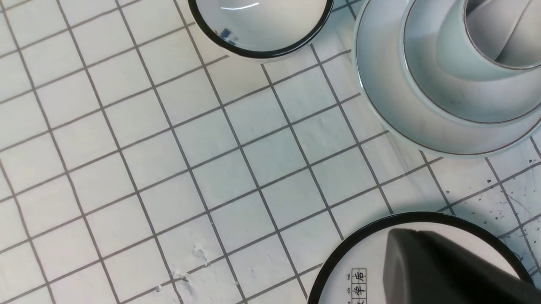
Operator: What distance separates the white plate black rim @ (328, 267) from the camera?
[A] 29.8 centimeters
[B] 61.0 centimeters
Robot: [A]
